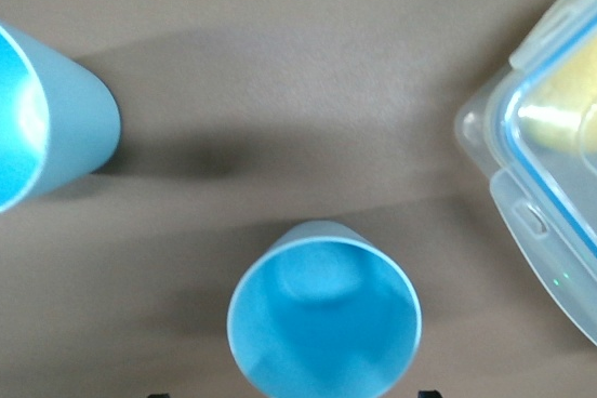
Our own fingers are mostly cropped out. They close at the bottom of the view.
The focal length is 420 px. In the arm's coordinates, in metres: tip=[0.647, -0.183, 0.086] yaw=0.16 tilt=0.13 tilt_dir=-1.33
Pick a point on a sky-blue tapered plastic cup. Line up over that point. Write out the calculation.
Sky-blue tapered plastic cup: pixel (324, 318)
Spot straight below the gripper: (302, 311)
Error right in the image ≈ 0.013 m
Error up in the image ≈ -0.005 m
Image right, in the arm's axes = (cos(yaw), sin(yaw)) = (cos(0.16), sin(0.16)) = (0.987, 0.159)
Image up, in the arm's axes = (-sin(yaw), cos(yaw)) = (-0.159, 0.987)
Move = error right · image right + error up · image up = 0.013 · (0.987, 0.159) + (-0.005) · (-0.159, 0.987) = (0.014, -0.003) m
Target = tip + move = (0.647, -0.183) + (0.014, -0.003) = (0.661, -0.186) m
Distance to move = √(0.014² + (-0.003)²) = 0.014 m
Lined up to begin with (within 0.02 m)? 0.014 < 0.02, so yes
